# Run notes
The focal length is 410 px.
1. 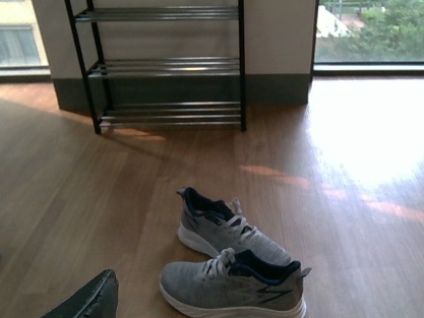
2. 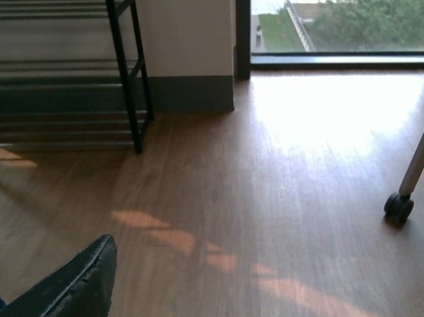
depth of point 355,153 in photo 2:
102 cm
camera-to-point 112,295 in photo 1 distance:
9 cm
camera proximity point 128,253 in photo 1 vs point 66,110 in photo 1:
point 128,253 in photo 1
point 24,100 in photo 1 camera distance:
166 cm
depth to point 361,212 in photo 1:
91 cm
